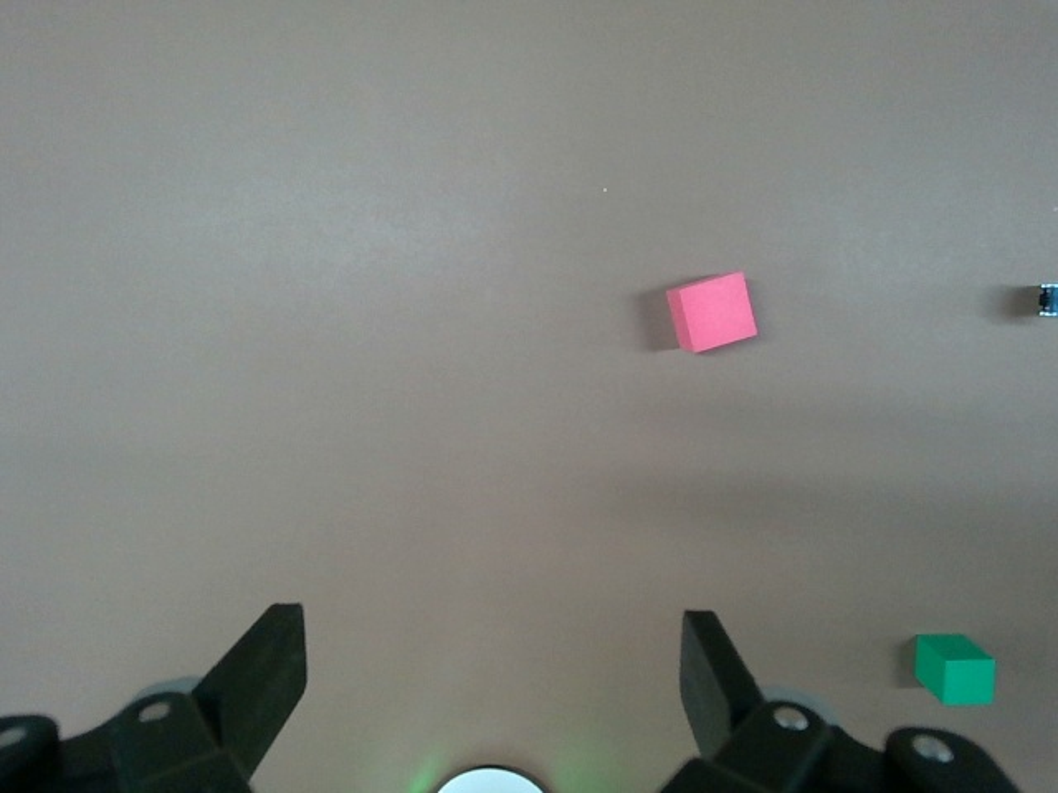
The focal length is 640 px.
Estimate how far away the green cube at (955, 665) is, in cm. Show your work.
Physical size ≈ 6.9 cm
Edges: (955, 635), (955, 704)
Size in the image = 704 - 635 = 69 px
Depth = focal length × physical size / size in the image = 640 × 6.9 / 69 = 64.0 cm
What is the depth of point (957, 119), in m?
0.600
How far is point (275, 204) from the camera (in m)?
0.628
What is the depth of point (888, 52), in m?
0.592
